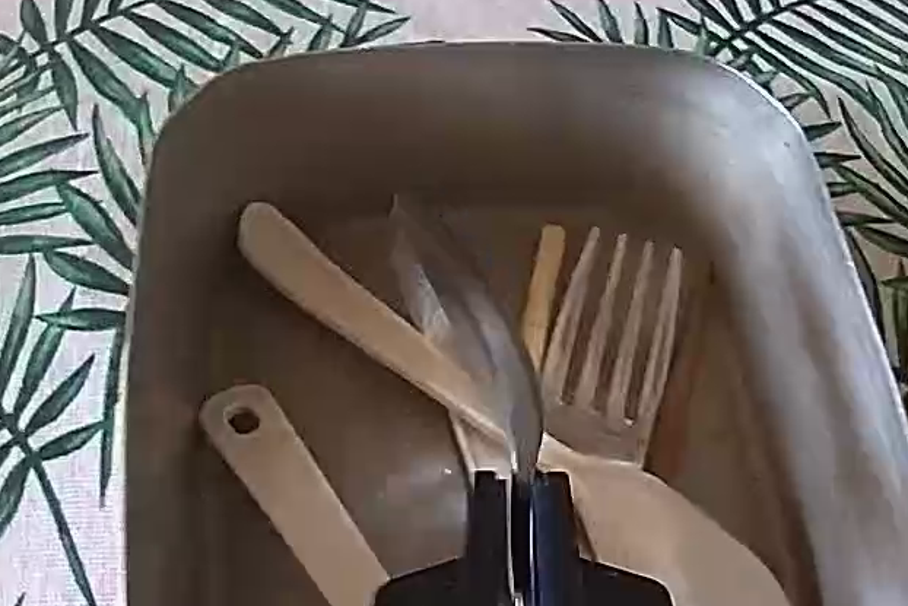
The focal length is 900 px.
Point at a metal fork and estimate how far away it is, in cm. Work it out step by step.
Location: (596, 419)
Opposite edges: (551, 327), (671, 361)
Size in pixels = √((671 - 551)² + (361 - 327)²) = 125 px
Real size ≈ 2.7 cm
Depth = focal length × real size / size in pixels = 900 × 2.7 / 125 = 19.4 cm
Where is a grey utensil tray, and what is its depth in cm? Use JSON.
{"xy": [783, 427], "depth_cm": 18.1}
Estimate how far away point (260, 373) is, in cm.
18.0
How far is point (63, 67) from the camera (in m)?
0.22
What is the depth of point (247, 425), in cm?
16.9
